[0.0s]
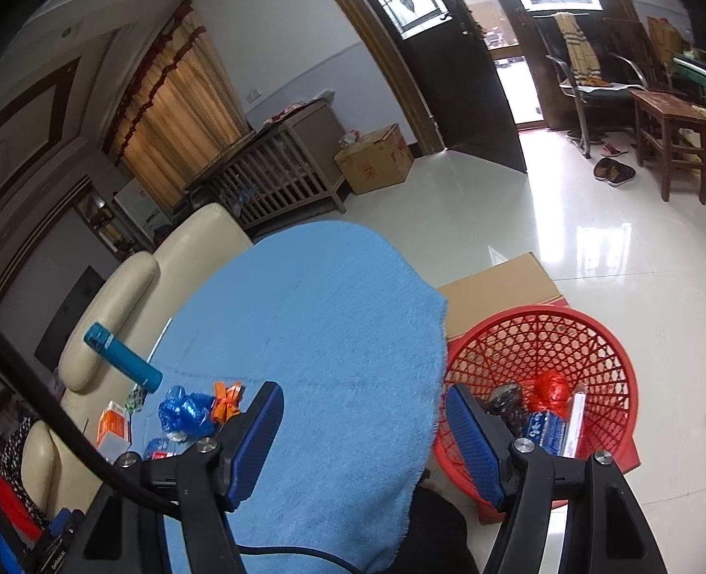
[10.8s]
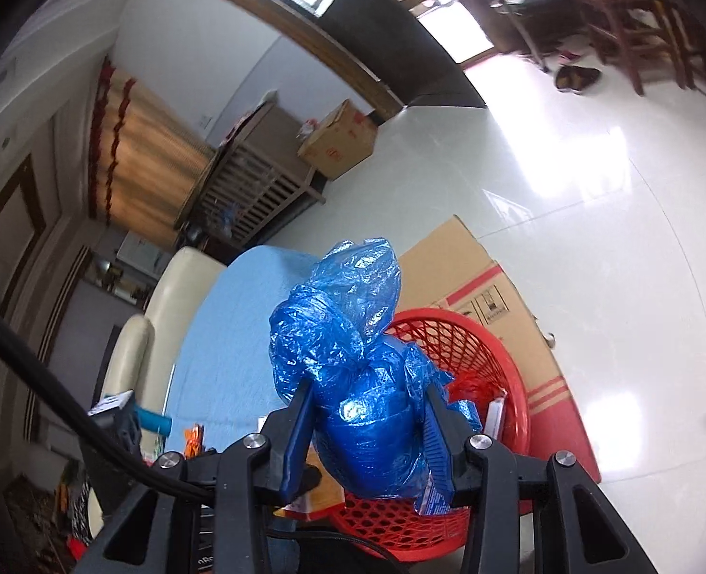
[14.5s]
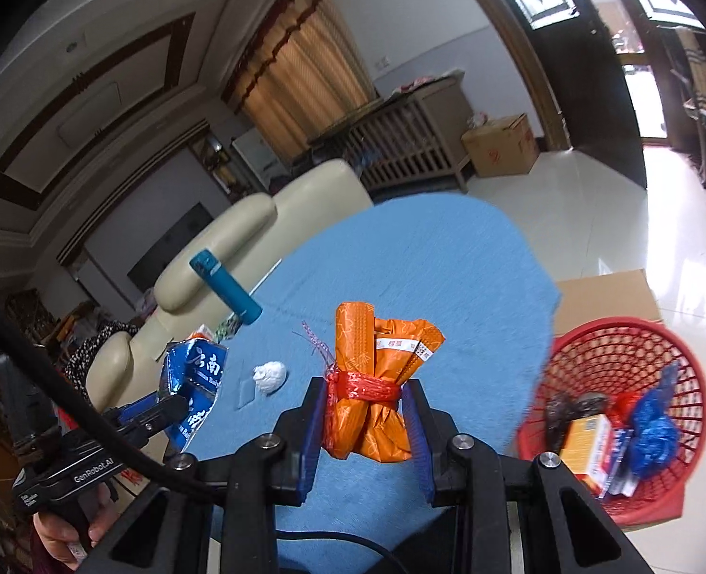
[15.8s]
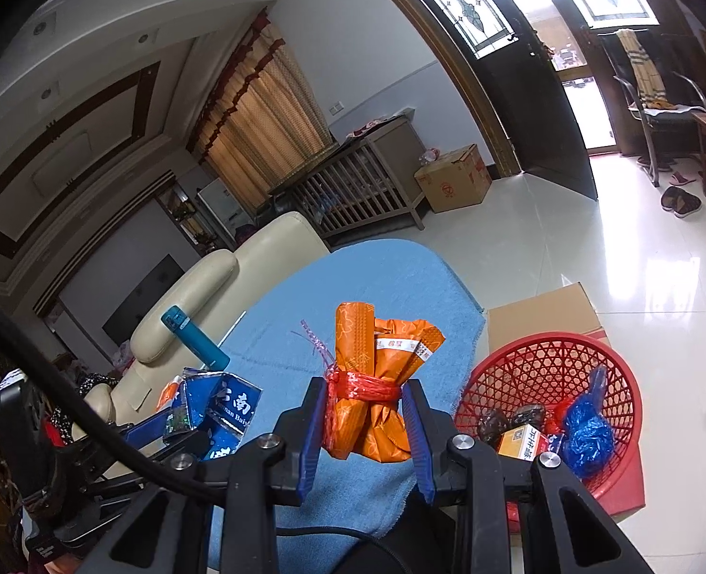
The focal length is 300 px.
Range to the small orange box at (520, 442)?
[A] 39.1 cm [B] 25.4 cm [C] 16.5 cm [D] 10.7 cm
[B] 25.4 cm
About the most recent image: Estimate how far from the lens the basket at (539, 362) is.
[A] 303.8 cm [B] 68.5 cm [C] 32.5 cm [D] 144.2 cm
[C] 32.5 cm
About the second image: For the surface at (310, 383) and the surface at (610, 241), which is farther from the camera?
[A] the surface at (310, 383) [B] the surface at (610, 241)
[B] the surface at (610, 241)
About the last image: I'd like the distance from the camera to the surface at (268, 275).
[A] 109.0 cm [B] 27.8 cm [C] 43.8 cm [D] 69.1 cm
[A] 109.0 cm
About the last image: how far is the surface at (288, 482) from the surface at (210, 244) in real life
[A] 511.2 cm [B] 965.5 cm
[A] 511.2 cm
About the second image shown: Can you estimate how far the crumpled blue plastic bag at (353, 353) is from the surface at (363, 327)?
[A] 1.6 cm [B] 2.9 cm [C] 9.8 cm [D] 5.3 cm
[A] 1.6 cm
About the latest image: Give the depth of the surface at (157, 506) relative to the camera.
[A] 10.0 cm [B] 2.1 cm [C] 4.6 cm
[C] 4.6 cm
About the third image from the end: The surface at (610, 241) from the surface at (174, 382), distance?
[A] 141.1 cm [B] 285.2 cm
[A] 141.1 cm
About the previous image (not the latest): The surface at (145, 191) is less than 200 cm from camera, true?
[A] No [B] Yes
[A] No
